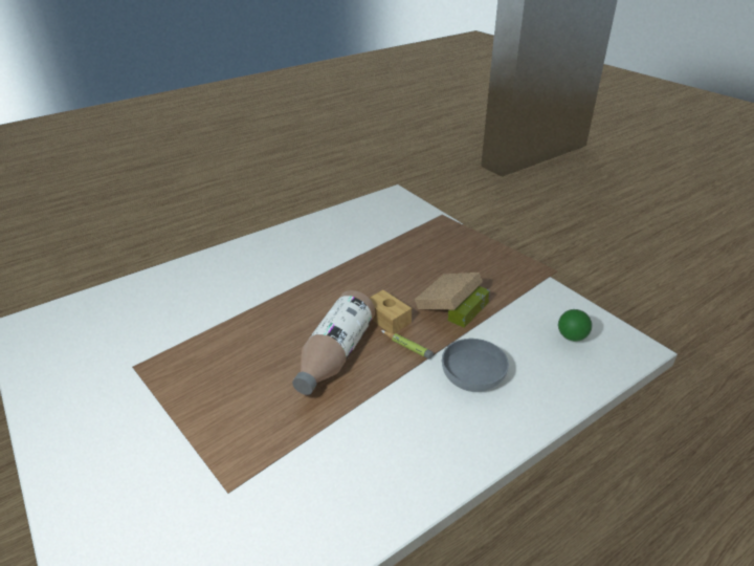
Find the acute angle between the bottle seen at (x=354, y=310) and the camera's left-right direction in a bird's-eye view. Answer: 68 degrees
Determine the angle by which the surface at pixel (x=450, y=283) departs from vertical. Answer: 65 degrees
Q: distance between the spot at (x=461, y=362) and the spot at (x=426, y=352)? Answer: 5 cm
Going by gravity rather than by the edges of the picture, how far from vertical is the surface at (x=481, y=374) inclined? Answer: 90 degrees
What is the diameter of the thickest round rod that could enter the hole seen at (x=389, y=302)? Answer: 2 cm
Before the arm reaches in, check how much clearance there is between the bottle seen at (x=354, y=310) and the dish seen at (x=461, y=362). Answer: 12 cm
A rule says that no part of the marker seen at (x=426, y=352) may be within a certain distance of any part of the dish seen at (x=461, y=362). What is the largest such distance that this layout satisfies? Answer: 2 cm
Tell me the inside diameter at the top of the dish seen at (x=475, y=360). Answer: 9 cm
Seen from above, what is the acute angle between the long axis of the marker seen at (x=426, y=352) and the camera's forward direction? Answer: 51 degrees
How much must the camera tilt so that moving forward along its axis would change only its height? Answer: 54 degrees
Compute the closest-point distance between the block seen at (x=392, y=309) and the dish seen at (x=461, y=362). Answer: 9 cm
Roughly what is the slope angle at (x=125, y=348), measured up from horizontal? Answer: 0 degrees
